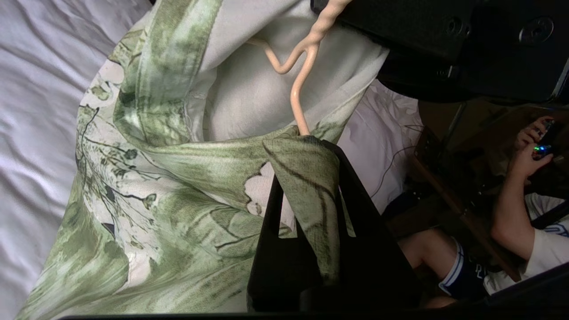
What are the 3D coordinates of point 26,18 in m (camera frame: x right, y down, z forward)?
(-0.450, -0.254, 0.503)

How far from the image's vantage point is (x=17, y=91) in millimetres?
416

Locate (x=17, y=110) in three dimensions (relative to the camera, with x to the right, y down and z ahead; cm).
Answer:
(-37.2, -7.5, 40.1)

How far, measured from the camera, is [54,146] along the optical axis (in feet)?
1.320

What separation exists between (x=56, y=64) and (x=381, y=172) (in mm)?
976

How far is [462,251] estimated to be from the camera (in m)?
1.043

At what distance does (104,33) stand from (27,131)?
0.314m

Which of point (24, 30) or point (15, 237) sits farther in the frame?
point (24, 30)

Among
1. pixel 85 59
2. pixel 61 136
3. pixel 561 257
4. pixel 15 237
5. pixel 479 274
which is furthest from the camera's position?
pixel 479 274

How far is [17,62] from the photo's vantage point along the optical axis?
1.450 feet

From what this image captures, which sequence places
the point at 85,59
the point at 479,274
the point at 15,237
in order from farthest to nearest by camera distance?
the point at 479,274 → the point at 85,59 → the point at 15,237

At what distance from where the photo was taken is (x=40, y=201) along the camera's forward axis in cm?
35.4

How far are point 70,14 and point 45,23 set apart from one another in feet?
0.226

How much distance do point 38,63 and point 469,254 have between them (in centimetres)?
133.0

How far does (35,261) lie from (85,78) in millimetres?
325

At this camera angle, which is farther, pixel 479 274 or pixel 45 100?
pixel 479 274

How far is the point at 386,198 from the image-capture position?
1.098 m

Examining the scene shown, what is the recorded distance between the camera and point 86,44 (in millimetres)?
553

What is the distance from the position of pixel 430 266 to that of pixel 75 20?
1285mm

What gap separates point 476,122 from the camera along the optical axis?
105.48 inches

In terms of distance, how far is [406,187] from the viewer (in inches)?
43.96

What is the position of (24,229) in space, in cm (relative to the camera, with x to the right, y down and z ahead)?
(-29.7, 7.7, 32.9)

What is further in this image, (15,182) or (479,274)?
(479,274)
